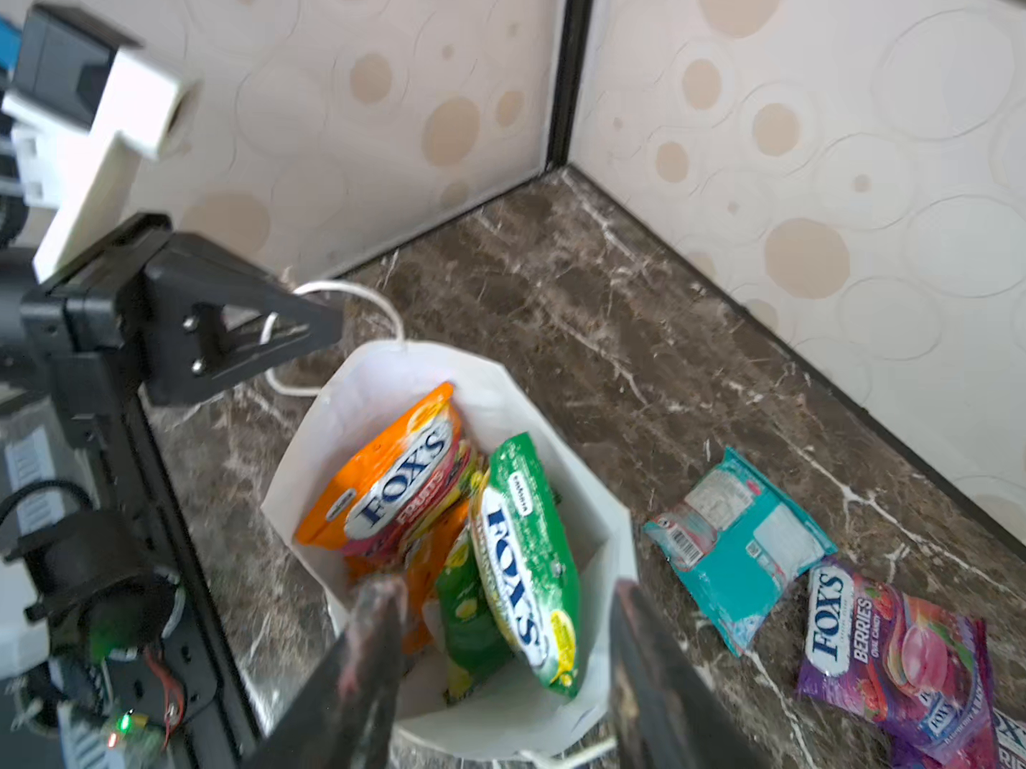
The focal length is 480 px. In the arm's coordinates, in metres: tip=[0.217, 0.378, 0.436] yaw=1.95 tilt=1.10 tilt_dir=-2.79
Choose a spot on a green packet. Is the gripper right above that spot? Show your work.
Green packet: pixel (530, 581)
Where the gripper would land: (482, 686)
Offset right in the image ≈ 0.025 m
Offset up in the image ≈ 0.041 m
Image right, in the arm's axes = (cos(yaw), sin(yaw)) = (cos(1.95), sin(1.95)) = (-0.370, 0.929)
Image up, in the arm's axes = (-sin(yaw), cos(yaw)) = (-0.929, -0.370)
Move = offset right × image right + offset up × image up = 0.025 × (-0.370, 0.929) + 0.041 × (-0.929, -0.370) = (-0.047, 0.008) m
Target = tip + move = (0.217, 0.378) + (-0.047, 0.008) = (0.170, 0.386) m
Length of the move = √((-0.047)² + 0.008²) = 0.048 m
Lined up (within 0.02 m)? 0.048 ≥ 0.02, so no
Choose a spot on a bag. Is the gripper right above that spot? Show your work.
Bag: pixel (358, 411)
Where the gripper would land: (482, 686)
Offset right in the image ≈ -0.090 m
Offset up in the image ≈ 0.144 m
Image right, in the arm's axes = (cos(yaw), sin(yaw)) = (cos(1.95), sin(1.95)) = (-0.370, 0.929)
Image up, in the arm's axes = (-sin(yaw), cos(yaw)) = (-0.929, -0.370)
Move = offset right × image right + offset up × image up = -0.090 × (-0.370, 0.929) + 0.144 × (-0.929, -0.370) = (-0.100, -0.137) m
Target = tip + move = (0.217, 0.378) + (-0.100, -0.137) = (0.117, 0.241) m
Length of the move = √((-0.100)² + (-0.137)²) = 0.170 m
Lined up (within 0.02 m)? 0.170 ≥ 0.02, so no
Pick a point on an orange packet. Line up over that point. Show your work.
Orange packet: pixel (378, 507)
Where the gripper would land: (482, 686)
Offset right in the image ≈ -0.075 m
Offset up in the image ≈ 0.092 m
Image right, in the arm's axes = (cos(yaw), sin(yaw)) = (cos(1.95), sin(1.95)) = (-0.370, 0.929)
Image up, in the arm's axes = (-sin(yaw), cos(yaw)) = (-0.929, -0.370)
Move = offset right × image right + offset up × image up = -0.075 × (-0.370, 0.929) + 0.092 × (-0.929, -0.370) = (-0.058, -0.104) m
Target = tip + move = (0.217, 0.378) + (-0.058, -0.104) = (0.159, 0.274) m
Length of the move = √((-0.058)² + (-0.104)²) = 0.119 m
Lined up before the move (within 0.02 m)? 0.119 ≥ 0.02, so no
